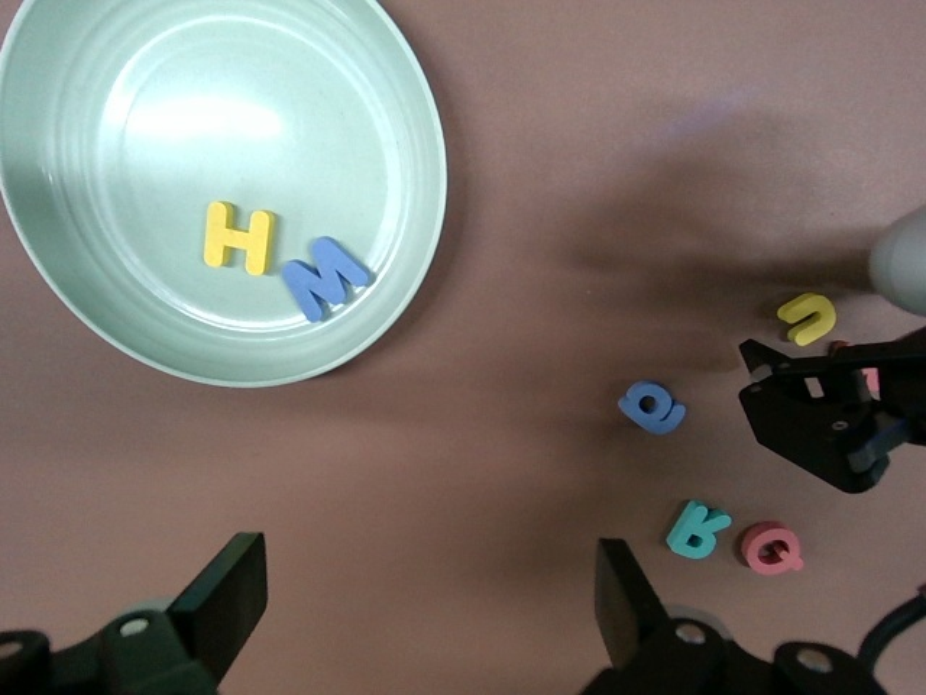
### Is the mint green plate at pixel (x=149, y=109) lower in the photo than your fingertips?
no

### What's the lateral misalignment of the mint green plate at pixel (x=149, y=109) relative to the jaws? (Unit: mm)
left by 139 mm

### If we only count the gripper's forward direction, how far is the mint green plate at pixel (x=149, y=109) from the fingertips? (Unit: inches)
4.4 in

